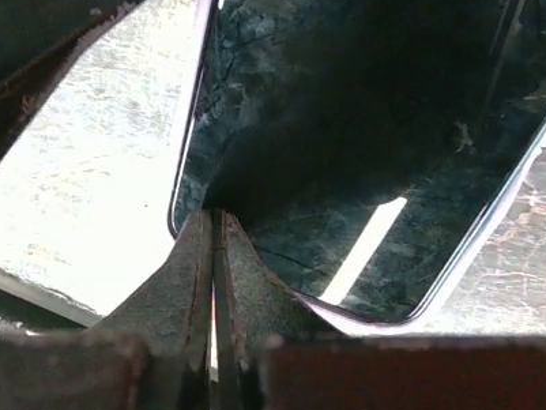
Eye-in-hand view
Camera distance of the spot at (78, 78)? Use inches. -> 5.9 inches.
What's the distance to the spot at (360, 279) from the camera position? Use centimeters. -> 14.9 centimeters.
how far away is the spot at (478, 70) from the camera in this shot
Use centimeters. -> 11.3 centimeters.
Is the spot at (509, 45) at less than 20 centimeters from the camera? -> Yes.
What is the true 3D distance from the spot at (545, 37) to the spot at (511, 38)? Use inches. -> 0.2 inches.
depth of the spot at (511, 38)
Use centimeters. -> 10.8 centimeters.
